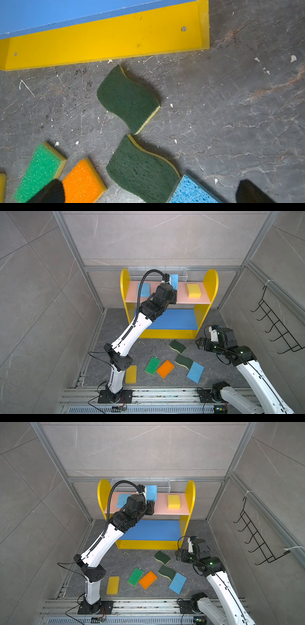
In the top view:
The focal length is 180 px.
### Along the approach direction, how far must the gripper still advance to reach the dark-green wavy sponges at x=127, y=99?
About 0.209 metres

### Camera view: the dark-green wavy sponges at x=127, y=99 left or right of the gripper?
Left

